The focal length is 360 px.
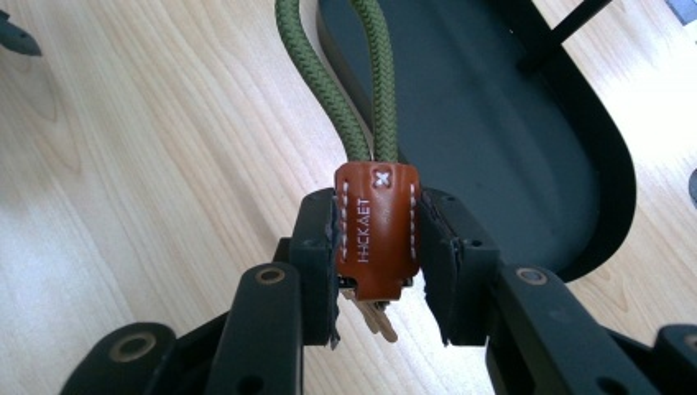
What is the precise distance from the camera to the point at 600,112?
26.0 cm

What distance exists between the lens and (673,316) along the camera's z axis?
0.268 metres

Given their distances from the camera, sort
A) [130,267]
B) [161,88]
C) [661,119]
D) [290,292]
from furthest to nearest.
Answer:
[661,119] → [161,88] → [130,267] → [290,292]

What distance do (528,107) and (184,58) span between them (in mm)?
265

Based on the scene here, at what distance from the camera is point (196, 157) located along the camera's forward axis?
0.242 m

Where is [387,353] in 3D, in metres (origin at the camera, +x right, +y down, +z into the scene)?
(0.026, 0.102, 0.234)

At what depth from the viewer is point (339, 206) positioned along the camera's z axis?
0.329ft

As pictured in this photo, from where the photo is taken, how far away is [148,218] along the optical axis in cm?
23.0

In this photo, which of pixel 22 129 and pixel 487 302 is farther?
pixel 22 129

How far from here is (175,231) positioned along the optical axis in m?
0.231

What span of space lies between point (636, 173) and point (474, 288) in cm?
30.1

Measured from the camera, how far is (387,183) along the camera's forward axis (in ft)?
0.324

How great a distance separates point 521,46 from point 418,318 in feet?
0.767

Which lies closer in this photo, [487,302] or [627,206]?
[487,302]

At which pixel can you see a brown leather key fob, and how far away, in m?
[375,231], 0.098 m

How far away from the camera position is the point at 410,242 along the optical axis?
0.100m

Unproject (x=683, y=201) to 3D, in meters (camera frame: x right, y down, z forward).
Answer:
(0.274, 0.003, 0.289)

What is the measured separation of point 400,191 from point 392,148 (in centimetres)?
1.5
